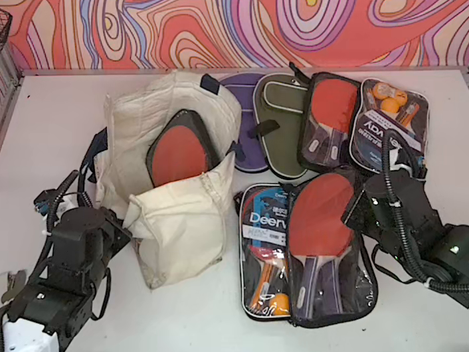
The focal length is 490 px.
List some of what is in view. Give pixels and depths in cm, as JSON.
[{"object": "clear red ping pong case", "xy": [331, 115], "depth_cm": 108.5}, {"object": "purple ping pong paddle case", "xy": [254, 159], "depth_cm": 104.3}, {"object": "olive ping pong paddle case", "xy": [281, 105], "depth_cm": 110.3}, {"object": "cream canvas tote bag", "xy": [177, 228], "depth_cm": 81.6}, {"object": "clear red paddle case", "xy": [183, 149], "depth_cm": 99.3}]
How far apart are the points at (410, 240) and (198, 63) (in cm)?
78.5
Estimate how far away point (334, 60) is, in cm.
123.9
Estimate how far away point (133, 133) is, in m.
1.009
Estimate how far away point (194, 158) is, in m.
0.947
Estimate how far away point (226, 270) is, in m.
0.899
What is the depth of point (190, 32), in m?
1.180
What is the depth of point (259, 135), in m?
1.056
